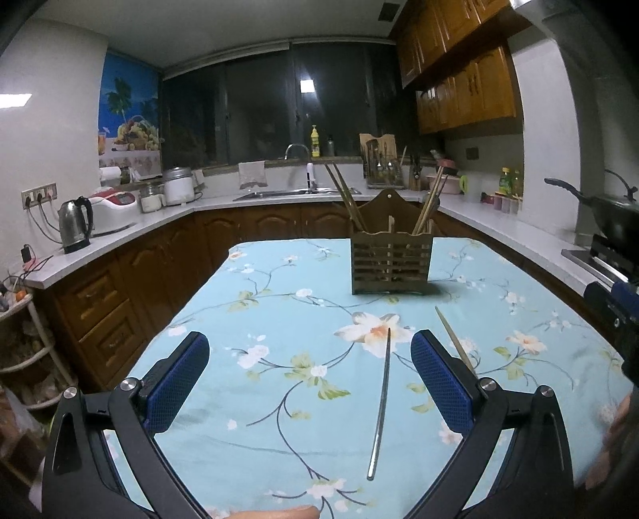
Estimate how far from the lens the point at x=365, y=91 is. about 1.73 meters
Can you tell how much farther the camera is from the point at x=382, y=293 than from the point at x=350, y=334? about 0.10 meters
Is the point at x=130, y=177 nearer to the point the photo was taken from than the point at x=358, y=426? no
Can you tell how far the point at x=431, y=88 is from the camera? about 1.32 meters
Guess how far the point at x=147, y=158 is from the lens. about 1.76 meters
